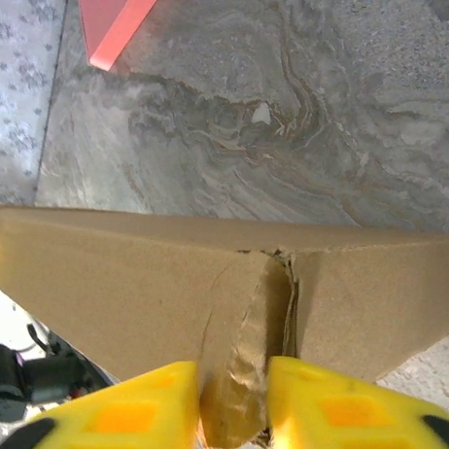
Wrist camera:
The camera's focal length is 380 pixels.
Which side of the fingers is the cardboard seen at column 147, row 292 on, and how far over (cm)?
From here, 3.0 cm left.
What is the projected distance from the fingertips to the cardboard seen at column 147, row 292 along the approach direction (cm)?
The cardboard seen at column 147, row 292 is 3.5 cm ahead.
